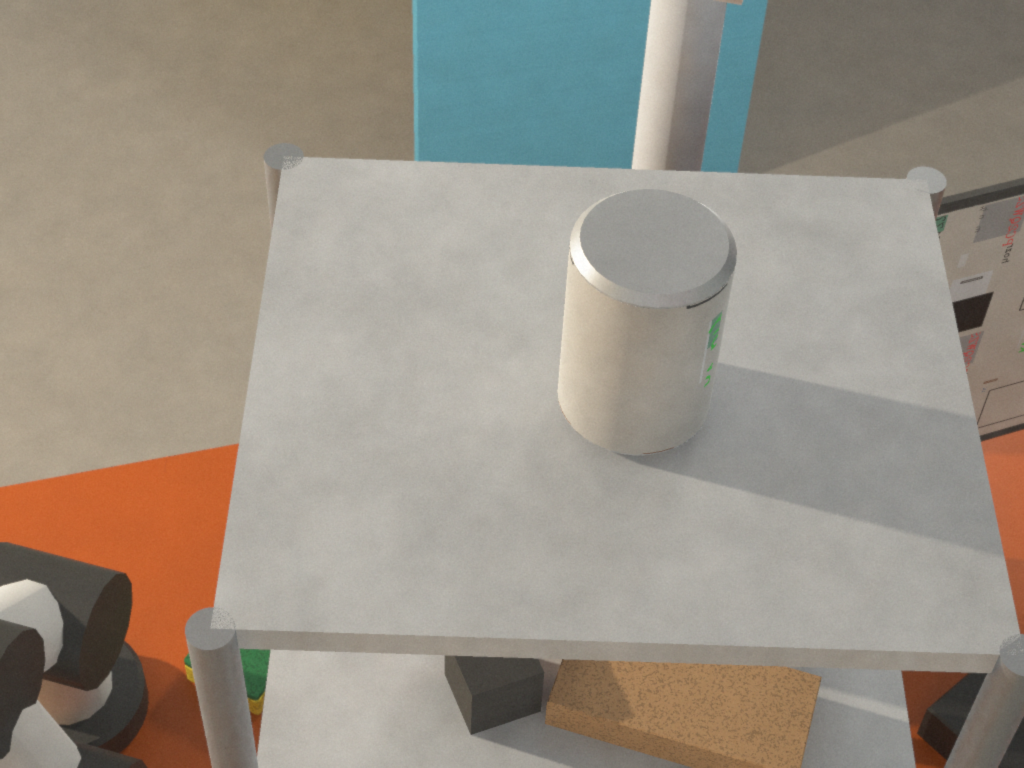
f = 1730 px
[request] Does the can located at <644, 320> measure less than 0.03 meters from side to side? Write 1 for yes and 0 for no.
[reply] 0
[request] Who's closer to the camera, the block located at <494, 689> or the can located at <644, 320>?
[reply] The can
[request] The can located at <644, 320> — real length, in meters?
[reply] Approx. 0.125 meters
[request] How far apart are the box located at <689, 710> and the block located at <494, 689> in real space, point to point, in meters?
[reply] Approx. 0.106 meters
